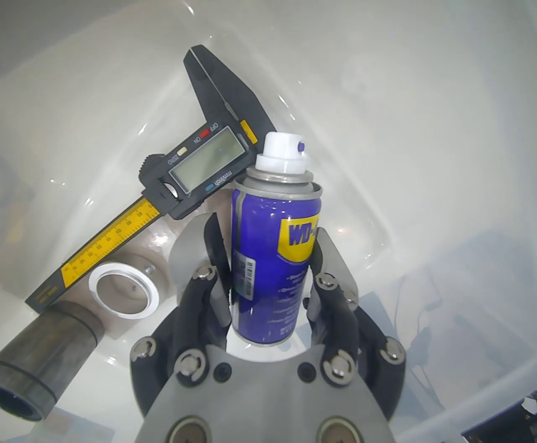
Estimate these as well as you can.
which direction does the can at (272, 260) need to be dragged to reach the caliper at (180, 177), right or left?

Left

Is the can at (272, 260) under 5.8 cm wide?

Yes

For reaching the caliper at (180, 177), does the can at (272, 260) go up or down in the picture?

Up

